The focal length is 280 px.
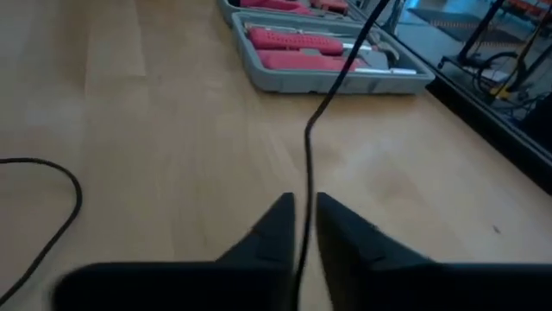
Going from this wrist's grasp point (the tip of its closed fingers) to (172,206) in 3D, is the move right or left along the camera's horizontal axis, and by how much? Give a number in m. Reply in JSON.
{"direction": "left", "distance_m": 0.070}

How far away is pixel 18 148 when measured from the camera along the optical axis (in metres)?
0.161

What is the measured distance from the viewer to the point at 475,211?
0.207 metres

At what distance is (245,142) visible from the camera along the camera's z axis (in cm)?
20.5

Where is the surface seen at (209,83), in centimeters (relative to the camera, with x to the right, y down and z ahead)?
(-6.0, -6.4, 24.4)

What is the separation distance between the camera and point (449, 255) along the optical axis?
17.5cm

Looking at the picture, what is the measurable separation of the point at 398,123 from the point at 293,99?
104 mm

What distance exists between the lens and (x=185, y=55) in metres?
0.266

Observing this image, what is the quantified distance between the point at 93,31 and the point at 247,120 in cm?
17.8

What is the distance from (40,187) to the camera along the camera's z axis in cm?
14.8

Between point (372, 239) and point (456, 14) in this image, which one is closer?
point (372, 239)

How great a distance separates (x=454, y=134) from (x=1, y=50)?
0.398 metres

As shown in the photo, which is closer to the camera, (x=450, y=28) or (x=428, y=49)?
(x=428, y=49)

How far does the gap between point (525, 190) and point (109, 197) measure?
0.316 m

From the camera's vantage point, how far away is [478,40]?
2.406 meters

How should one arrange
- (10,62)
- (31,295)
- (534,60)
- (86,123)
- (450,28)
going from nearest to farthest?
(31,295)
(86,123)
(10,62)
(534,60)
(450,28)

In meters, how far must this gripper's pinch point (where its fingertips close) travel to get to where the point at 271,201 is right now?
0.067

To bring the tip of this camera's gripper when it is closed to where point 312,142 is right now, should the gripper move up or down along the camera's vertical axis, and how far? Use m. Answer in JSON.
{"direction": "up", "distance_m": 0.030}

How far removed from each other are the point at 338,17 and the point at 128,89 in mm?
288

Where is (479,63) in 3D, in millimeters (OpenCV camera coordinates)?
(1617, -747, 2234)

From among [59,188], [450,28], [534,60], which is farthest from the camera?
[450,28]

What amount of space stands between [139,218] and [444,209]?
0.660 feet

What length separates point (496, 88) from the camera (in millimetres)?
1985

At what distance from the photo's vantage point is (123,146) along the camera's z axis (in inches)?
7.01

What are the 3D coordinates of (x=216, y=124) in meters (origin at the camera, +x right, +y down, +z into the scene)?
(-0.047, -0.024, 0.210)

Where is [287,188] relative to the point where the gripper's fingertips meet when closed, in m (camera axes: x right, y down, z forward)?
(-0.004, 0.003, 0.074)

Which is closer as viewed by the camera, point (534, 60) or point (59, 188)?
point (59, 188)
